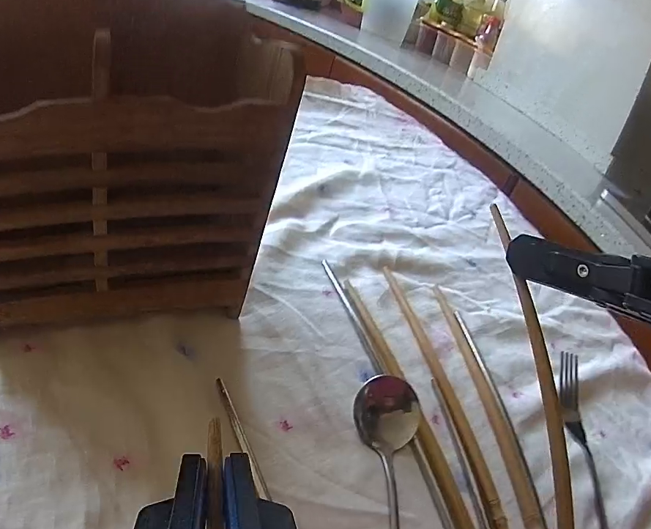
The spot at 109,141 lies at roughly 6 inches from the camera.
The distance from the camera to the spot at 184,61 is 8 inches.
The camera's distance to the spot at 528,235 comes out to 8 inches.
Between the spot at 477,266 and the spot at 452,65, the object deeper in the scene is the spot at 452,65.
The spot at 506,404 appears at a camera distance of 10 inches.
